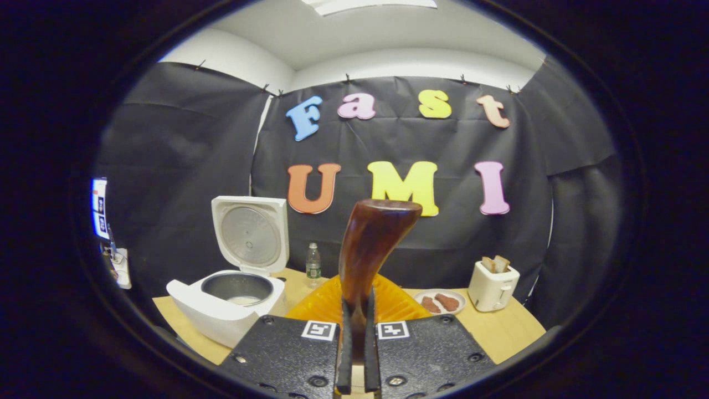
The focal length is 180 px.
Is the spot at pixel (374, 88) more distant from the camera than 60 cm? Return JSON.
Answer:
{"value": true}
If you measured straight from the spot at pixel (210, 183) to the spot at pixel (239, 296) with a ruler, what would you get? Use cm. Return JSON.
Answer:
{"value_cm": 78.9}
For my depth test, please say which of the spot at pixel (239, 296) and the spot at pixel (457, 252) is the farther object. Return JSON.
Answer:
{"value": "spot at pixel (457, 252)"}
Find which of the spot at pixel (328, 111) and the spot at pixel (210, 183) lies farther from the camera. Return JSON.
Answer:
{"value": "spot at pixel (328, 111)"}
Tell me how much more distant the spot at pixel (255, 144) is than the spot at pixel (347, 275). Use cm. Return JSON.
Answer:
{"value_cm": 93.7}
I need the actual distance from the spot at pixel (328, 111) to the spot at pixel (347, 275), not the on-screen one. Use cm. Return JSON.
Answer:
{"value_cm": 120.9}
